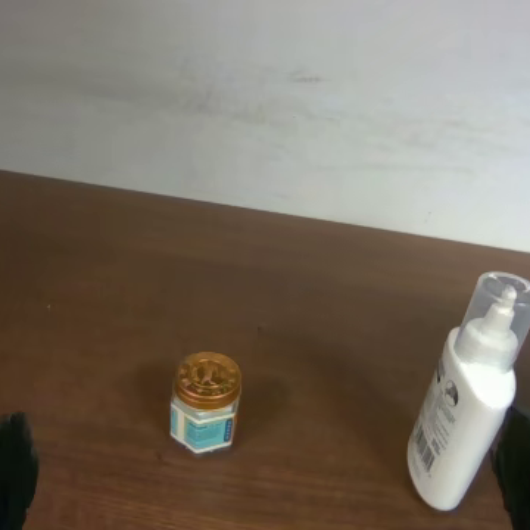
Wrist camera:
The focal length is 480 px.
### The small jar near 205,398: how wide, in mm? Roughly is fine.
about 38 millimeters

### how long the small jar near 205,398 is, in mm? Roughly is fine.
about 60 millimeters

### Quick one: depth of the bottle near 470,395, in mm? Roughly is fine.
about 231 millimeters

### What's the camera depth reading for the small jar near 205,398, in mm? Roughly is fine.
about 268 millimeters

